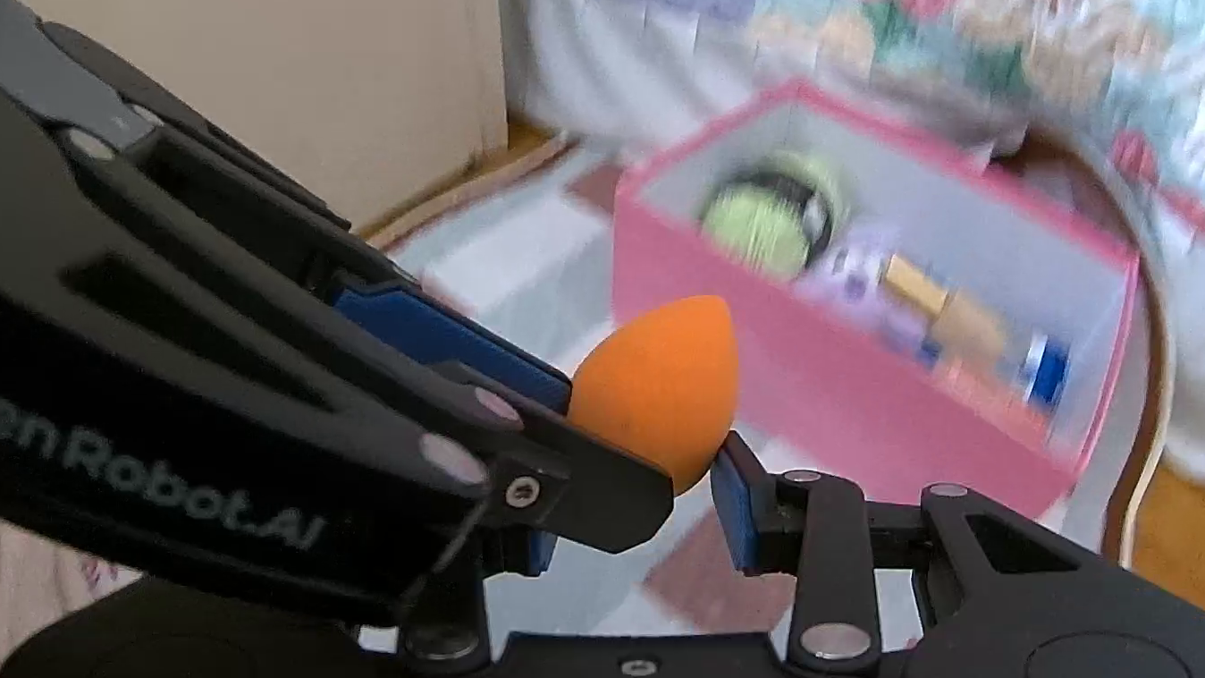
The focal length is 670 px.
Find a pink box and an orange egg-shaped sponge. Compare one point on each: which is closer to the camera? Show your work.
Pink box: pixel (866, 412), depth ≈ 31.5 cm
Orange egg-shaped sponge: pixel (657, 388), depth ≈ 12.9 cm
Compare the depths: 12.9 < 31.5
Answer: orange egg-shaped sponge
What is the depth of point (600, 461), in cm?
9.9
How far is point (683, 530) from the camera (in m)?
0.34
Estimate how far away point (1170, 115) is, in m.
0.30
